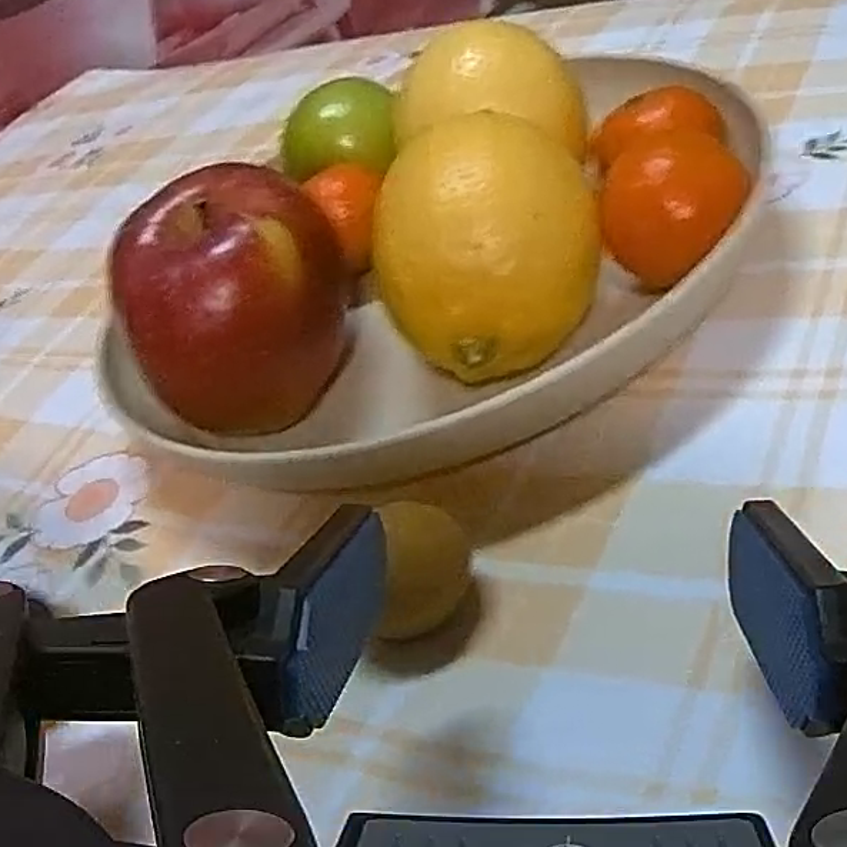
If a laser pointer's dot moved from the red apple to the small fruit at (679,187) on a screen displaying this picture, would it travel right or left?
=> Right
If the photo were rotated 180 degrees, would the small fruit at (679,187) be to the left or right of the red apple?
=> Left
